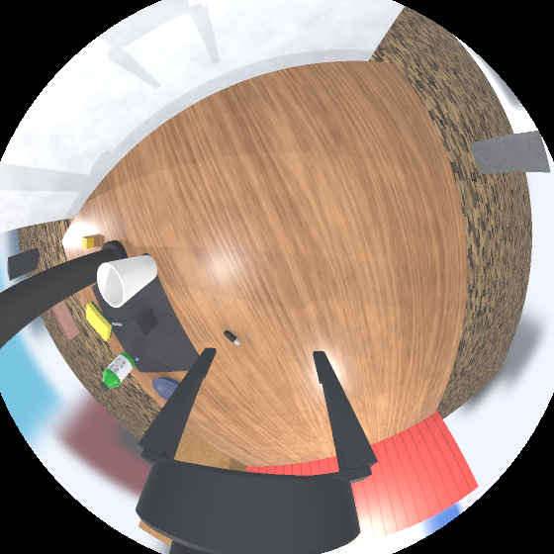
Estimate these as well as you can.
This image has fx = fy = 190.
> Distance of the block located at [87, 241] from camera < 10 centimeters?
nope
> Does the bottle located at [117, 371] appear deeper in the image than the point at [255, 97]?
yep
> Give the depth of the sponge located at [99, 321] relative to the camera.
35.1 centimeters
> How far does the camera sit from the bowl located at [165, 386]?
43.1 centimeters
> At what distance from the camera does the plug located at [231, 337] appear?
35.5 centimeters
> Compute the depth of the cup located at [130, 278] in camera coordinates.
23.6 centimeters
> Q: distance between the bowl located at [165, 386] and the bottle located at [117, 371]?
15.8 centimeters
> Is the point at [436, 263] set back farther from the camera than the point at [399, 448]?
nope
